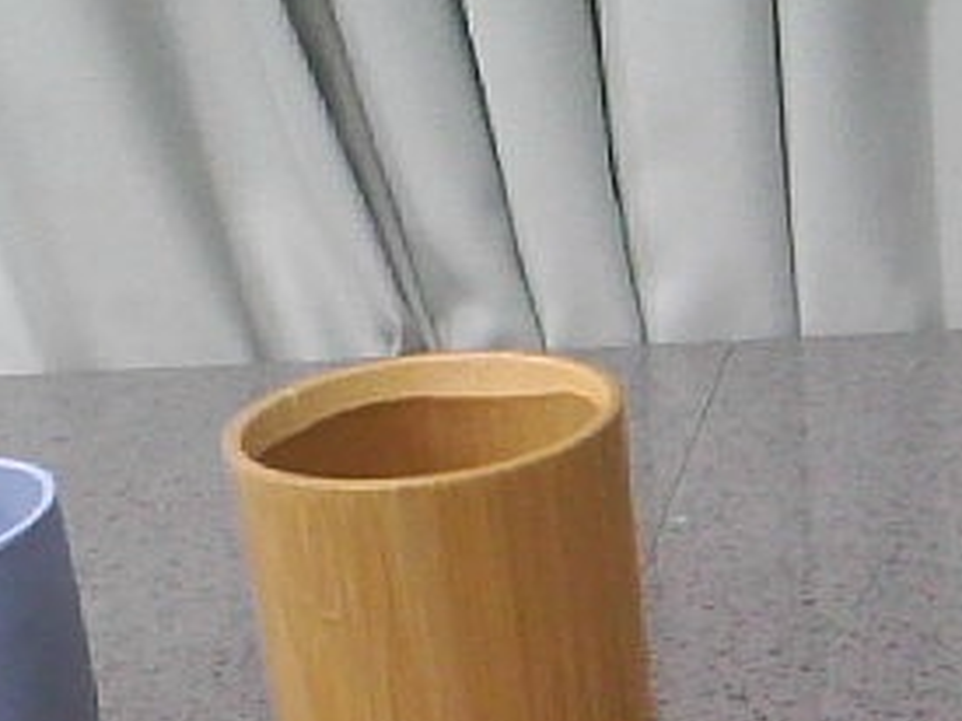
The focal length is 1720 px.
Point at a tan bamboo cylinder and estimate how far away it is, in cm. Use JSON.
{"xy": [442, 537], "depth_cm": 31.8}
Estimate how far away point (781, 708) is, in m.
0.481
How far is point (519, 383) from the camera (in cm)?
37.8
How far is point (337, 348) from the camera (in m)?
0.838
